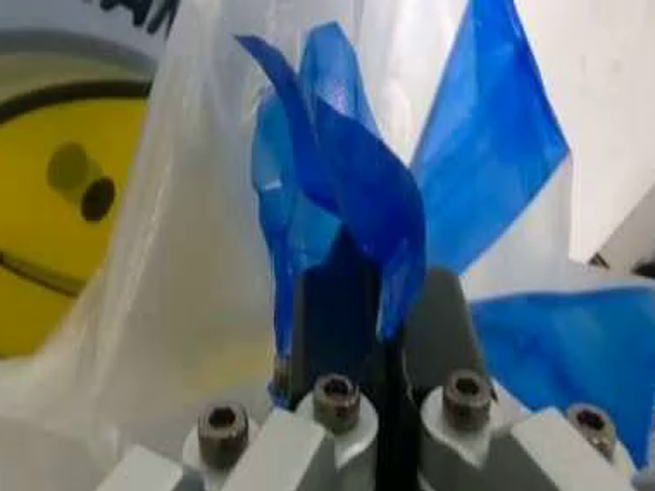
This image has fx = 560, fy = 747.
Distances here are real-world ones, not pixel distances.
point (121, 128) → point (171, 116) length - 1.9 cm
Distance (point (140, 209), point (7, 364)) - 7.4 cm
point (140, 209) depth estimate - 21.9 cm
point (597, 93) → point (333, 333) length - 39.6 cm
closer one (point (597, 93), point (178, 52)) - point (178, 52)
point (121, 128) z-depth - 20.7 cm
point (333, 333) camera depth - 10.3 cm
